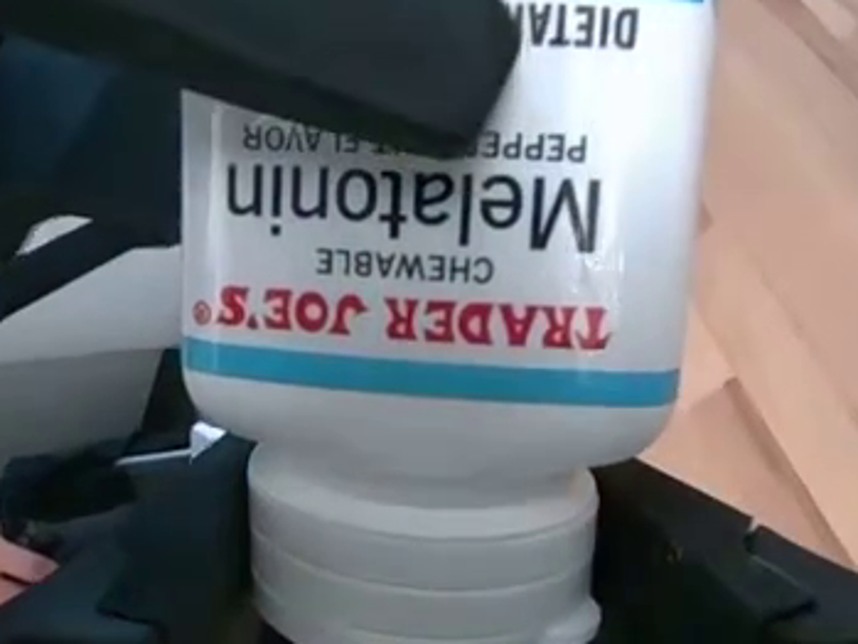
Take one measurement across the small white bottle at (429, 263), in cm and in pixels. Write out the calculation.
Actual span ≈ 5.0 cm
Opposite edges: (186, 239), (688, 289)
Span in pixels = √((688 - 186)² + (289 - 239)²) = 504 px
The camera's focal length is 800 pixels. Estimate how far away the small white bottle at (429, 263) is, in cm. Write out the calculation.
Depth = focal length · actual span / span in pixels = 800 · 5.0 / 504 = 7.9 cm
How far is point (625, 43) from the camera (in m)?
0.071
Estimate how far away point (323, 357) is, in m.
0.077
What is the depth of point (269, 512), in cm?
8.3
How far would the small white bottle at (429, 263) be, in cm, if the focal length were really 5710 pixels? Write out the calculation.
Depth = focal length · actual span / span in pixels = 5710 · 5.0 / 504 = 56.6 cm
